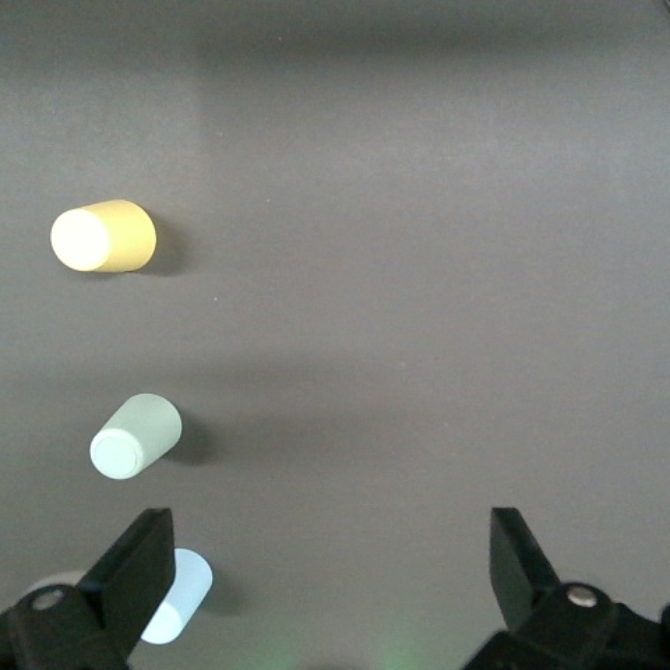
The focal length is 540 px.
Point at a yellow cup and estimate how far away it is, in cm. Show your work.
Pixel: (109, 236)
Endpoints: (50, 235), (155, 235)
Apparent size = 155 - 50 = 105 px
Physical size: about 10.2 cm
Distance from the camera = focal length * physical size / apparent size = 540 * 10.2 / 105 = 52.5 cm
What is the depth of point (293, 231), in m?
0.569
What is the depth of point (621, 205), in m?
0.551
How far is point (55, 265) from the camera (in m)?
0.588
